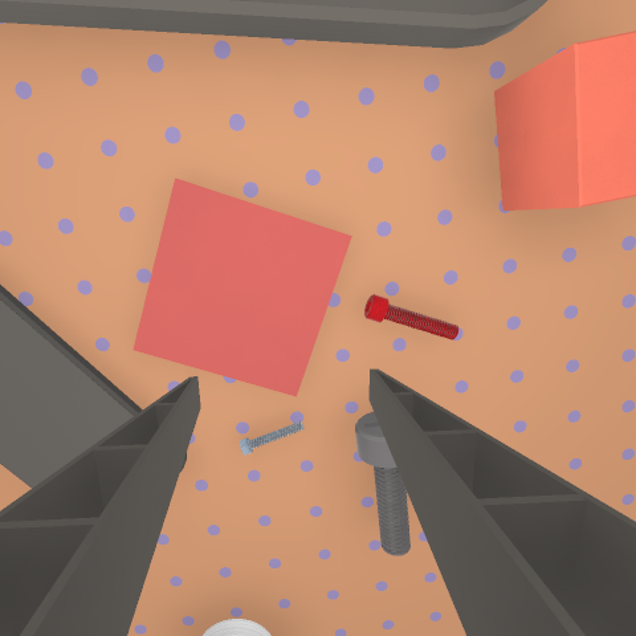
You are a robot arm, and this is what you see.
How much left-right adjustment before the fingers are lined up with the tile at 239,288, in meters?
From here, 0.02 m to the left.
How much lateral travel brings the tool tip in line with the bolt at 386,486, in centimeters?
5 cm to the right or so.
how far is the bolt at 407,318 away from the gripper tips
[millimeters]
approx 71 mm
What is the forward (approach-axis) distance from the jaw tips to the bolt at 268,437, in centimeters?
The bolt at 268,437 is 4 cm ahead.
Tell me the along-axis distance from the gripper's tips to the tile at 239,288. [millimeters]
37 mm ahead.
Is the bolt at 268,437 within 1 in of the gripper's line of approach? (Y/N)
N
